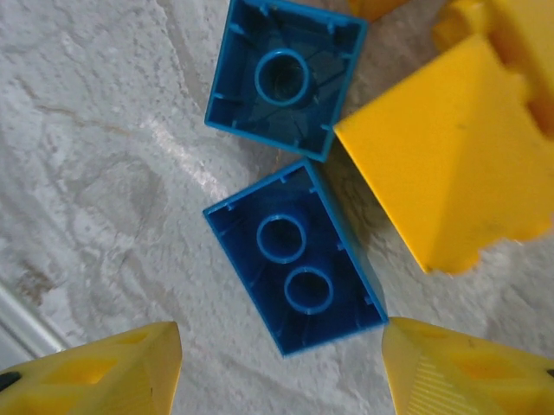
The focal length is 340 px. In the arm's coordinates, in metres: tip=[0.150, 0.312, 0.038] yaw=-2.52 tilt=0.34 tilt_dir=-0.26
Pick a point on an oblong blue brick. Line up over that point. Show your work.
Oblong blue brick: pixel (295, 259)
Where the gripper would land: (284, 329)
Gap right in the image: about 0.003 m
Gap up in the image: about 0.020 m
Image right, in the arm's axes = (cos(yaw), sin(yaw)) = (cos(-2.52), sin(-2.52)) = (-0.813, -0.582)
Image up, in the arm's axes = (-sin(yaw), cos(yaw)) = (0.582, -0.813)
Move = gap right * image right + gap up * image up = 0.003 * (-0.813, -0.582) + 0.020 * (0.582, -0.813) = (0.009, -0.018) m
Target = tip + move = (0.150, 0.312) + (0.009, -0.018) = (0.159, 0.294) m
Length of the move = sqrt(0.009^2 + (-0.018)^2) = 0.02012 m
Lined up to begin with (within 0.02 m)? 0.02012 >= 0.02, so no
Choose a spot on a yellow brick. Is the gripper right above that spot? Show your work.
Yellow brick: pixel (441, 181)
Where the gripper would land: (284, 329)
Gap right in the image: about 0.036 m
Gap up in the image: about 0.044 m
Image right, in the arm's axes = (cos(yaw), sin(yaw)) = (cos(-2.52), sin(-2.52)) = (-0.813, -0.582)
Image up, in the arm's axes = (-sin(yaw), cos(yaw)) = (0.582, -0.813)
Move = gap right * image right + gap up * image up = 0.036 * (-0.813, -0.582) + 0.044 * (0.582, -0.813) = (-0.004, -0.057) m
Target = tip + move = (0.150, 0.312) + (-0.004, -0.057) = (0.146, 0.255) m
Length of the move = sqrt((-0.004)^2 + (-0.057)^2) = 0.057 m
Lined up (within 0.02 m)? 0.057 >= 0.02, so no
